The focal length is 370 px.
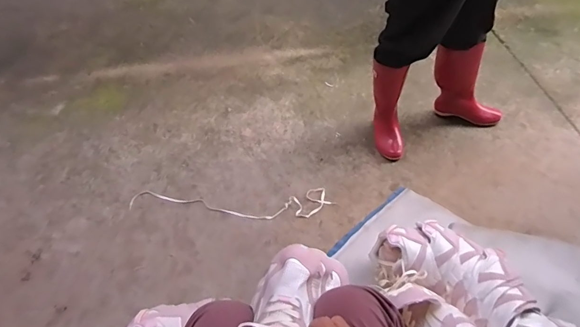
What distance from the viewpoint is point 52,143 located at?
1.592 meters

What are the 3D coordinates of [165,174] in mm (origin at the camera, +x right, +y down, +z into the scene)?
(-471, 43, 1383)

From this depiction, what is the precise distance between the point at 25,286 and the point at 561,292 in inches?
60.77

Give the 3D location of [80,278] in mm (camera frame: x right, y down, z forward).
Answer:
(-646, 353, 1126)

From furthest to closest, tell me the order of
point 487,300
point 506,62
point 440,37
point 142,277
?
1. point 506,62
2. point 142,277
3. point 440,37
4. point 487,300

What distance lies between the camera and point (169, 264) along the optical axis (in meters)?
1.127

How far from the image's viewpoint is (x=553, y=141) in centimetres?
130.4

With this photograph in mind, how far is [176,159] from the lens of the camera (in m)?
1.431

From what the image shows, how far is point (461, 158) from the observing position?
126.1cm

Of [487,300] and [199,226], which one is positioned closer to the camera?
[487,300]

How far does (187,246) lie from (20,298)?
537 millimetres

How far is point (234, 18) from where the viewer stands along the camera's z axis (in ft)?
7.014

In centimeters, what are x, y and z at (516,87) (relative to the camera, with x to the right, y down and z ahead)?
(93.5, -31.6, 152.1)

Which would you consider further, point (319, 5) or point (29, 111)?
point (319, 5)

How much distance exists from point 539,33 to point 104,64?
7.534 ft

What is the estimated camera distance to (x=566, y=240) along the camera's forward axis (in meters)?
1.039

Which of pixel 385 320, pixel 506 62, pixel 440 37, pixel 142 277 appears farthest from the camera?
pixel 506 62

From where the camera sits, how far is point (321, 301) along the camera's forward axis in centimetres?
57.3

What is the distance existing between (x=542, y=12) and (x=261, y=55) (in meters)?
1.476

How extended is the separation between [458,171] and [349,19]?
118.4cm

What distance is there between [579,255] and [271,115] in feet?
3.667

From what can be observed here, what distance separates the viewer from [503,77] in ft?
5.134
